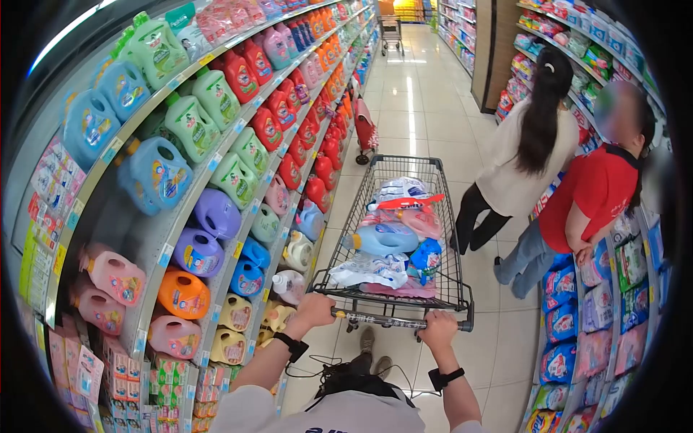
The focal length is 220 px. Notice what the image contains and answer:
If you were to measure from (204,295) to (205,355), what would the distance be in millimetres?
275

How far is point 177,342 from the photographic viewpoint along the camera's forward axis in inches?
21.45

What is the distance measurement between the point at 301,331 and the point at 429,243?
67.9 cm

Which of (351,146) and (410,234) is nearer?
(410,234)

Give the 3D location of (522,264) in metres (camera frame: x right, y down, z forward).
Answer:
(1.239, 0.382, 1.105)

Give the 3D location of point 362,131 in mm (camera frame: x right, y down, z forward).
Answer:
(180, -664, 1835)

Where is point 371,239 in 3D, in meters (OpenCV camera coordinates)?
(0.116, 0.117, 0.842)

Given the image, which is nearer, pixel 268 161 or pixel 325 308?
pixel 325 308

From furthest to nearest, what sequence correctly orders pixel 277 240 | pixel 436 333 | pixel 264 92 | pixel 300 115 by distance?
pixel 300 115 > pixel 277 240 > pixel 264 92 > pixel 436 333

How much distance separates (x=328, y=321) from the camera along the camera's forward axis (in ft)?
1.801

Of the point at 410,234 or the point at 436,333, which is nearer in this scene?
the point at 436,333

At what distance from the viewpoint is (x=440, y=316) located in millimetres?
492

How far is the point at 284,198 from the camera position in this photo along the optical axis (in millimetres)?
1349

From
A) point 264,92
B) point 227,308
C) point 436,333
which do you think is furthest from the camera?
point 264,92

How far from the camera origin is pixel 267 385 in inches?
13.06

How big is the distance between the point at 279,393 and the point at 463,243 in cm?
167.7

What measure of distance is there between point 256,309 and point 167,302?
59.2 cm

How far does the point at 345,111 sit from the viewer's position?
2246 mm

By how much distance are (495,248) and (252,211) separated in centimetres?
178.4

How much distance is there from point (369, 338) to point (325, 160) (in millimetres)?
1349

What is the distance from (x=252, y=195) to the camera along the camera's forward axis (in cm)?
100.7

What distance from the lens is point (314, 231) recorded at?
160.7 centimetres

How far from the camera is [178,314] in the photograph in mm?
572
